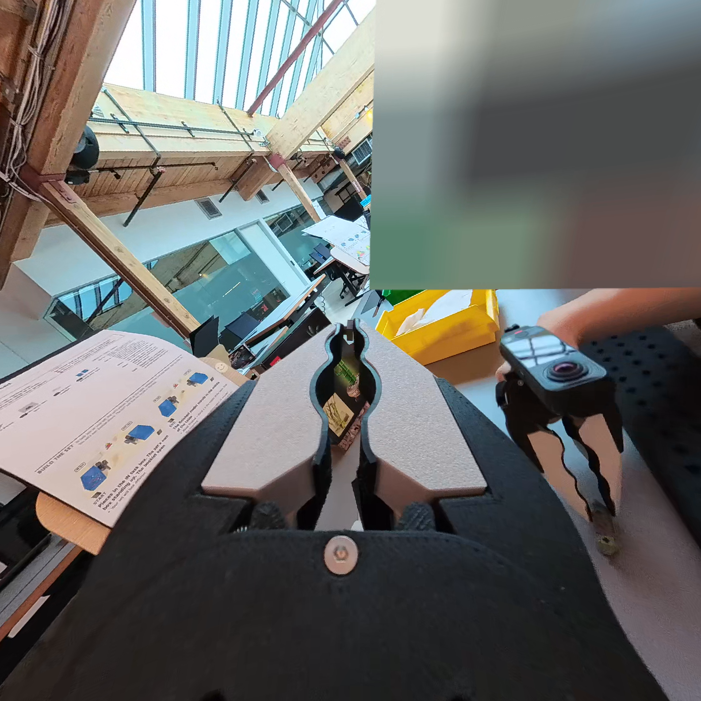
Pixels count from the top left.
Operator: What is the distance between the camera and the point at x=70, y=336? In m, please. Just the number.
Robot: 3.89
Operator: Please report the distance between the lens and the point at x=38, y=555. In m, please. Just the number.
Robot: 1.34
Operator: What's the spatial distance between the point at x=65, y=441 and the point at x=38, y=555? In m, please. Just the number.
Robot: 1.61
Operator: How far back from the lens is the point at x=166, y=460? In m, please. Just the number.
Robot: 0.07
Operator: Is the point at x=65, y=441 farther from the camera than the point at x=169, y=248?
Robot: No
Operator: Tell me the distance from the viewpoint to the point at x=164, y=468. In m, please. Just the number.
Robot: 0.07
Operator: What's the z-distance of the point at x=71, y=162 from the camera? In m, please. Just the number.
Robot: 2.65
